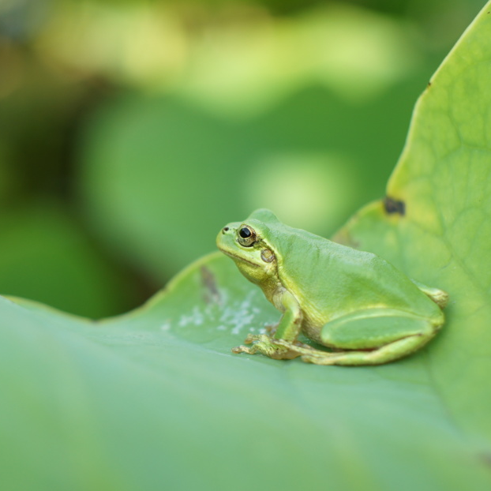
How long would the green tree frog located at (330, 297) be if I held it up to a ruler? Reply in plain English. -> Probably 3.3cm.
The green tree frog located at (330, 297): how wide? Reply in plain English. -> About 1.7cm across.
